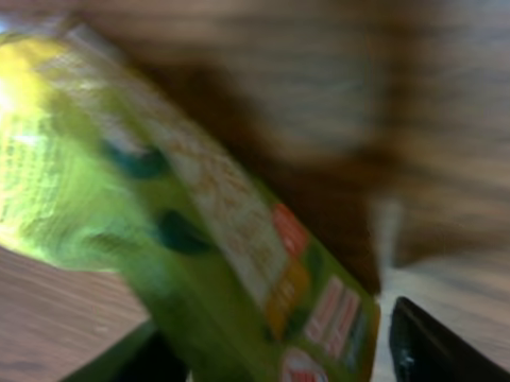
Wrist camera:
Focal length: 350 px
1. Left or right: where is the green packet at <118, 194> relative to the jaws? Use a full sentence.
In this image, the green packet at <118, 194> sits on the gripper's left.
